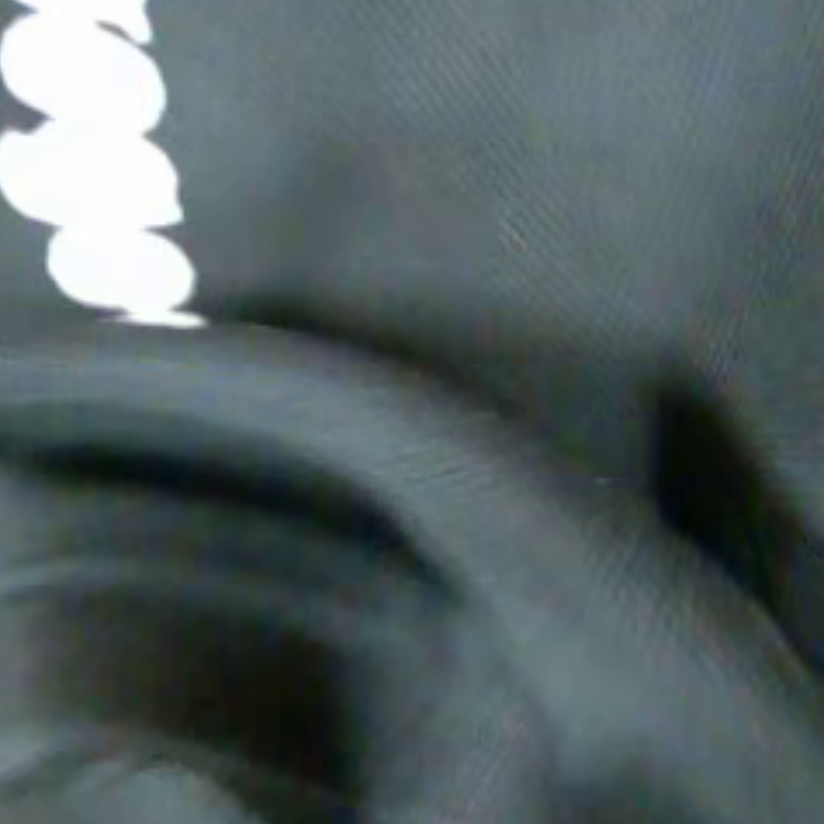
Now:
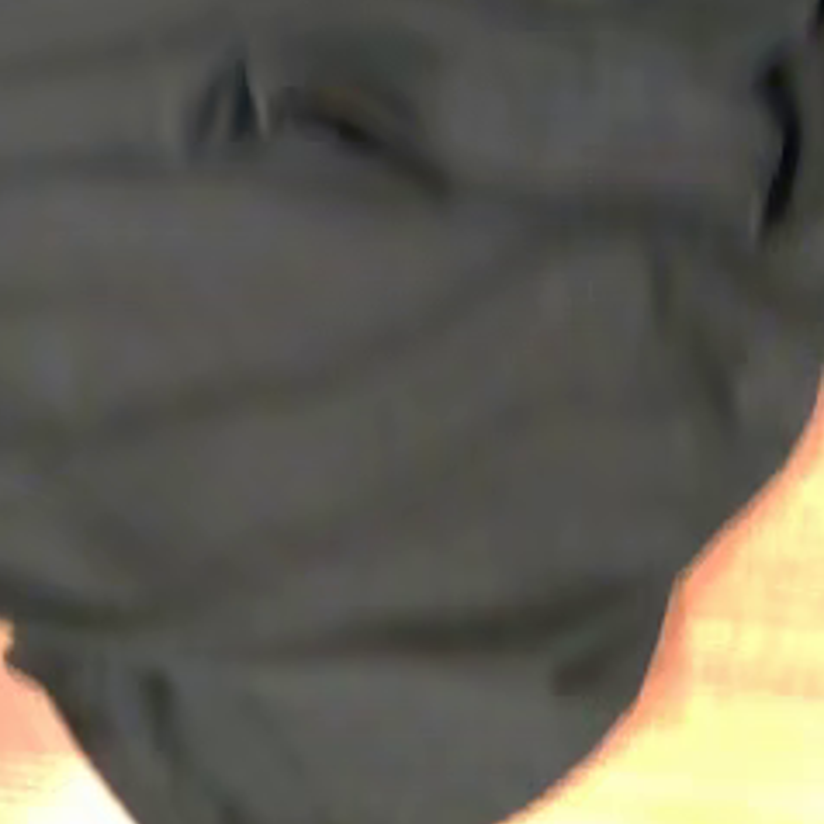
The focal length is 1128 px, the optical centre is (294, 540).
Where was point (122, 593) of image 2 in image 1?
out of view
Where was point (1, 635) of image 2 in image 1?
out of view
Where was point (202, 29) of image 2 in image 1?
out of view
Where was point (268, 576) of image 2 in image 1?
out of view
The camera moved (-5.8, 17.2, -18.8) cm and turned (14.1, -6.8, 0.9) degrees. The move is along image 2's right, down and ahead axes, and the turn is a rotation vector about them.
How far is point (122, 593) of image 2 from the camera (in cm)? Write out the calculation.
Same point in image 1: out of view, so can't triangulate
Depth ≈ 38.7 cm
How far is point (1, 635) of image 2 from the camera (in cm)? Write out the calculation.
Same point in image 1: out of view, so can't triangulate
Depth ≈ 40.7 cm
